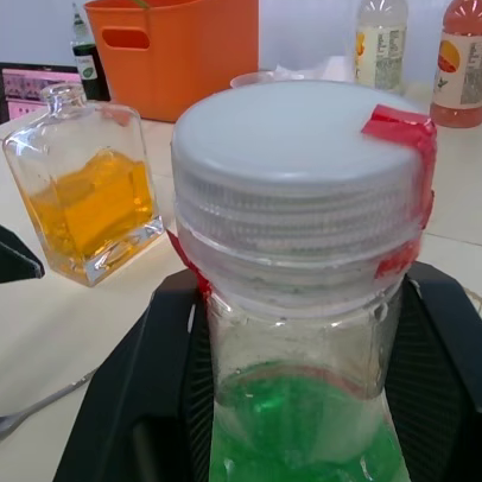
After mirroring the image left-to-right, which would appear higher, the white cap at column 296, row 202 or the juice bottle at column 475, row 16?
1. the white cap
2. the juice bottle
2. the juice bottle
If the white cap at column 296, row 202 slid steadily rightward across the picture while the juice bottle at column 475, row 16 stayed put, would their side-to-side gap shrink at first?
1. yes
2. no
1. yes
Which side of the juice bottle at column 475, row 16 needs a block so the white cap at column 296, row 202 can't slide sideways into it, right or left, from the camera's view?
1. right
2. left
2. left
